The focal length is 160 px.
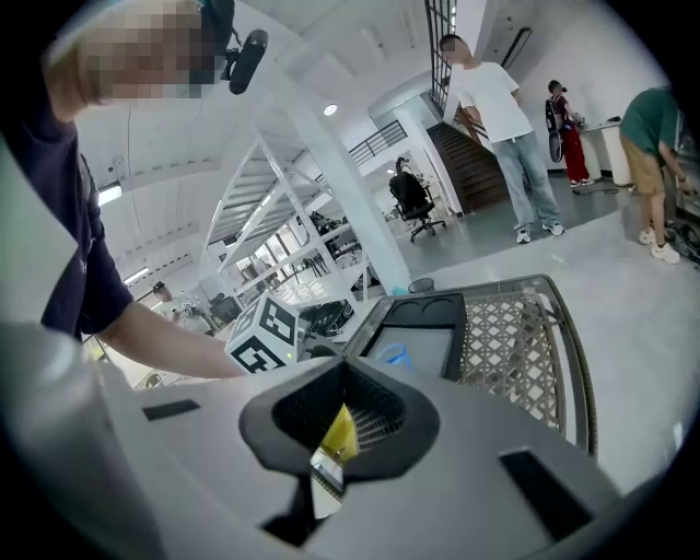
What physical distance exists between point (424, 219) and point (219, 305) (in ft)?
13.274

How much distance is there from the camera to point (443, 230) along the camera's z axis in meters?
2.332

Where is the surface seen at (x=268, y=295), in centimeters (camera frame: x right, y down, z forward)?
(-10.3, 2.4, 19.9)

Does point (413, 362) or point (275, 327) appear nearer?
point (275, 327)

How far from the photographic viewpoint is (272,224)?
1.682 m

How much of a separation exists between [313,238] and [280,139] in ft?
2.963

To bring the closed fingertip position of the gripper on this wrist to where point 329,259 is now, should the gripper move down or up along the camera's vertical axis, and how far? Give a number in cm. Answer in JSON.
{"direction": "up", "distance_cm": 17.2}

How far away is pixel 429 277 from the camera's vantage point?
1.468m

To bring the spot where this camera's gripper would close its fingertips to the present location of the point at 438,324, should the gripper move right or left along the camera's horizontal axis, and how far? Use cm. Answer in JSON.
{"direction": "right", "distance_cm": 20.4}

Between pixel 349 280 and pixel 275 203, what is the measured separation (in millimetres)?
851

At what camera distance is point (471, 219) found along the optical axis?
6.883 ft

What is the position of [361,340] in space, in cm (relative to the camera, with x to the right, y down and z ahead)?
(4.5, 22.4, 55.9)

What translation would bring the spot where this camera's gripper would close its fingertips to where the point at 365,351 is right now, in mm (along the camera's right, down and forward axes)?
(49, 131, 281)

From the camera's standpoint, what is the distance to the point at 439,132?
12.576ft

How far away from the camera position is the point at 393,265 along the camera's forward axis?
1444 millimetres

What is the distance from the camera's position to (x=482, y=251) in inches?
49.32

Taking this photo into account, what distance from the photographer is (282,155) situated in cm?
126.8

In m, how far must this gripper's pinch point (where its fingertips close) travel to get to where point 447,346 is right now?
0.281

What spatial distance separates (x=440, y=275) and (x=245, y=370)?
1565mm

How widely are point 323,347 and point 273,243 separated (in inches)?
297.44

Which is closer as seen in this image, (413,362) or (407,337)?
(413,362)

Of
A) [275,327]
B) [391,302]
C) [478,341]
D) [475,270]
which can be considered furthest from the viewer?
[475,270]

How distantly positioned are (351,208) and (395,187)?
185.5cm

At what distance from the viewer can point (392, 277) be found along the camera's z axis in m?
1.505

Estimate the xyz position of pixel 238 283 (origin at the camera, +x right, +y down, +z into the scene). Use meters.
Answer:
(-3.839, 0.234, 5.173)

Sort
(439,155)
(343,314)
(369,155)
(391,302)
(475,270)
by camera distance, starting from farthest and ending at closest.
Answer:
(369,155)
(439,155)
(343,314)
(475,270)
(391,302)

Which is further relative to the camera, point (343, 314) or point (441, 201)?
point (441, 201)
